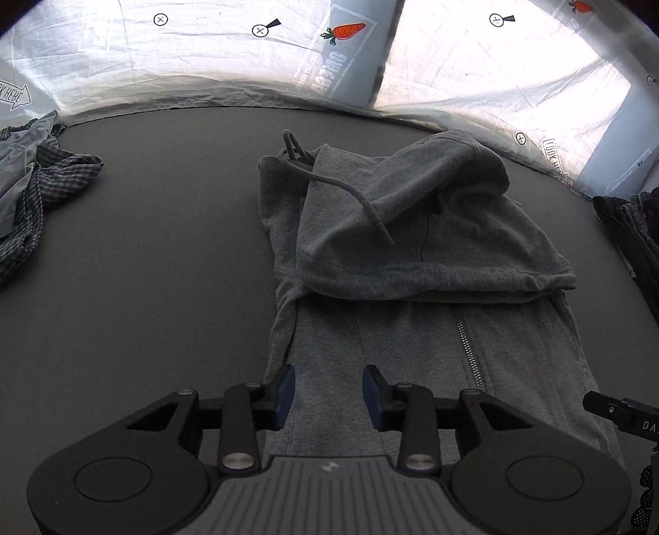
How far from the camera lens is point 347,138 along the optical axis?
0.432 m

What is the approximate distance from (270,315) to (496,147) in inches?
23.61

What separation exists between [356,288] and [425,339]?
7.2 cm

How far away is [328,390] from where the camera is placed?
0.676 feet

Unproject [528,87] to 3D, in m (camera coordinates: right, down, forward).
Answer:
(0.395, -0.420, 0.404)

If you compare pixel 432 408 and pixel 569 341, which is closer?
pixel 432 408

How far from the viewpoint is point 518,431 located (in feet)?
0.208

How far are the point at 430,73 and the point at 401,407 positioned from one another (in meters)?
0.567

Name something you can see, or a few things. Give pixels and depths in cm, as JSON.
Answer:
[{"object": "grey zip hoodie", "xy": [412, 264], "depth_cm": 24.1}, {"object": "drawstring", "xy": [356, 193], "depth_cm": 22.5}, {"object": "white printed sheet", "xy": [206, 62], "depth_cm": 40.4}]

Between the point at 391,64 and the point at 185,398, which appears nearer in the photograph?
the point at 185,398

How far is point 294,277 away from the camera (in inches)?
9.55

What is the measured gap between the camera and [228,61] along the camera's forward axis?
0.409 meters

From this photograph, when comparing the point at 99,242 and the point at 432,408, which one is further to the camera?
the point at 99,242

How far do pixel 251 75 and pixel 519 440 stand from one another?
0.617 m

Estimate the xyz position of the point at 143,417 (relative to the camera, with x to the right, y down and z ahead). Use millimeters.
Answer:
(-55, 35, 75)

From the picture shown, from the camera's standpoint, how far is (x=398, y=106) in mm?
484

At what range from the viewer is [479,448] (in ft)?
0.198

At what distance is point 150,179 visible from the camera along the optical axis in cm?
31.9
